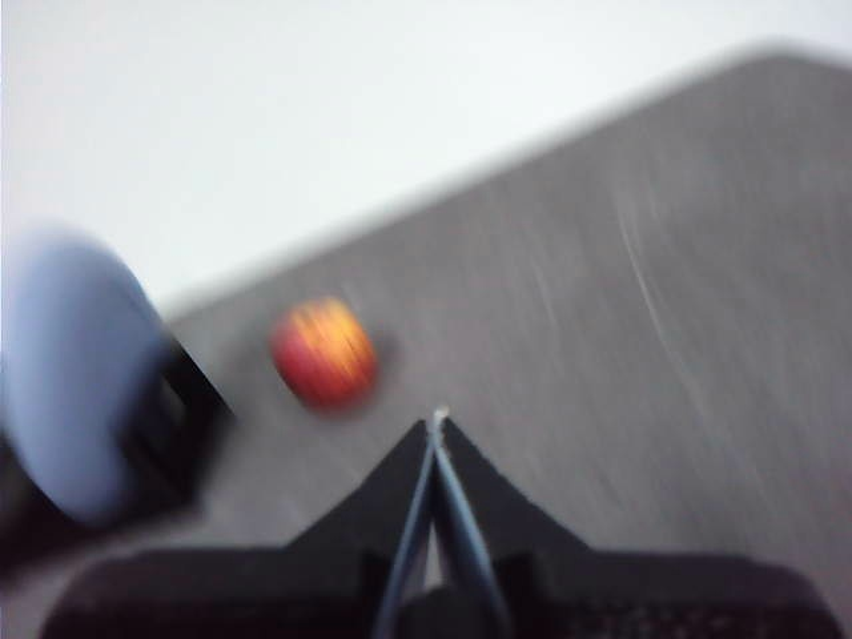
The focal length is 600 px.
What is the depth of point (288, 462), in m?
0.45
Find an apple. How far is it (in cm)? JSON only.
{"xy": [322, 350], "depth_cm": 43.6}
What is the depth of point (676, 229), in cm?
49.4
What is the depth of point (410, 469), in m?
0.10
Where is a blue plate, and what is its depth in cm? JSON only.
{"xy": [67, 373], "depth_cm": 37.3}
